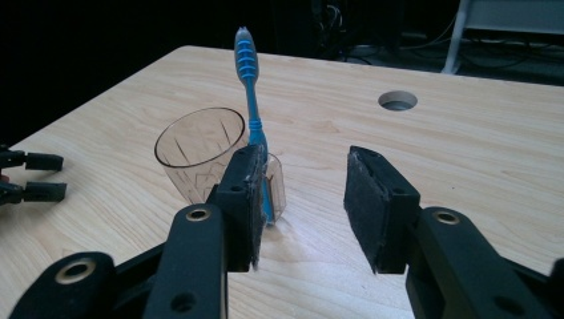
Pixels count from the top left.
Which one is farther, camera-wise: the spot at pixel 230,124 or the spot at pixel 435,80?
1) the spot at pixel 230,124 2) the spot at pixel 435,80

2)

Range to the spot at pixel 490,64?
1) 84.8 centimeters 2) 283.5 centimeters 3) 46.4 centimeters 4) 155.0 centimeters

4)

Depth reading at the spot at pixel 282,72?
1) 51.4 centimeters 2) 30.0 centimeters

1)

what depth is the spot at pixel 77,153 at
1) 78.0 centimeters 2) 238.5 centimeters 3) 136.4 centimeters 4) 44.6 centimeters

4)

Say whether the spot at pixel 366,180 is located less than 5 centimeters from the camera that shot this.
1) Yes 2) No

2)

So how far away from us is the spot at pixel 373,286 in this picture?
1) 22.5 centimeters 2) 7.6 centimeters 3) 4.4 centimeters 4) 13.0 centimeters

1)

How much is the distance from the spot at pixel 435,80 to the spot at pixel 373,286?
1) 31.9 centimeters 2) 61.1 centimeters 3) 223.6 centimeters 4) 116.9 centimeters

1)

